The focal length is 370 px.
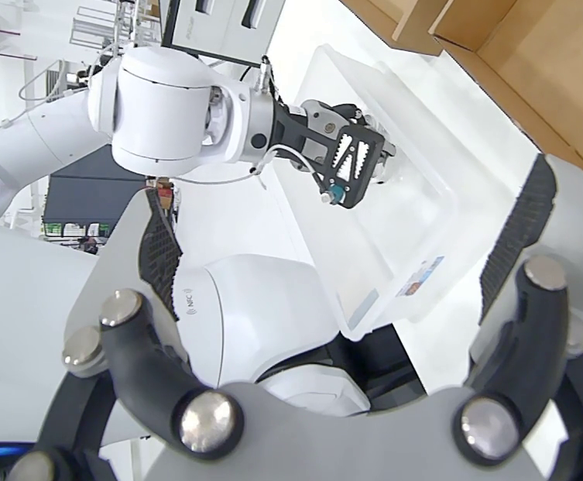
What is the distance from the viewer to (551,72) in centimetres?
26.3

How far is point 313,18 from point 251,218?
202.5 cm

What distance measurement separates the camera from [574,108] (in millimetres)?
251

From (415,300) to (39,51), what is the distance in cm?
725.3

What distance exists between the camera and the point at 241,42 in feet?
3.382

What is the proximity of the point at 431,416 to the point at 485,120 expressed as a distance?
349 mm

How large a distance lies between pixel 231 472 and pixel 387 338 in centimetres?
57.8

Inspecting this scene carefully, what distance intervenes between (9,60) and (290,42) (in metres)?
6.829

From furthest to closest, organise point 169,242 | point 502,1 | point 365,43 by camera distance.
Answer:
point 365,43 → point 502,1 → point 169,242

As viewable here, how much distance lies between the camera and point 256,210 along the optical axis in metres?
2.528

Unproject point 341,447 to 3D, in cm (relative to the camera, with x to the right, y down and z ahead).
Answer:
(0.7, 3.1, 6.1)

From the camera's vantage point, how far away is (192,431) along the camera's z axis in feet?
0.210

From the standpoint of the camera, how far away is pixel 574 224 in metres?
0.069

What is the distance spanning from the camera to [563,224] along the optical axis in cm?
7.0

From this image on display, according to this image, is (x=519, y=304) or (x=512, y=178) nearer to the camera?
(x=519, y=304)

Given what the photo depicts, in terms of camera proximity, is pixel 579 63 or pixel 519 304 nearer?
pixel 519 304

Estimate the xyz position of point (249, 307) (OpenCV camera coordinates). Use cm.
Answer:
(-5.8, 8.9, 54.2)

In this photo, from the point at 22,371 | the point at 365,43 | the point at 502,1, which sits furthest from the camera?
the point at 365,43

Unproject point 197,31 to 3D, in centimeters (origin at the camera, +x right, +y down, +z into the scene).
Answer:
(-26.5, -55.7, 96.4)

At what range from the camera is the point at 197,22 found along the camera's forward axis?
3.093ft

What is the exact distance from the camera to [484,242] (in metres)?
0.343

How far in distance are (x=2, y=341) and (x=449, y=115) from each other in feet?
1.612

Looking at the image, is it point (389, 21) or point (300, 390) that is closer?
point (389, 21)
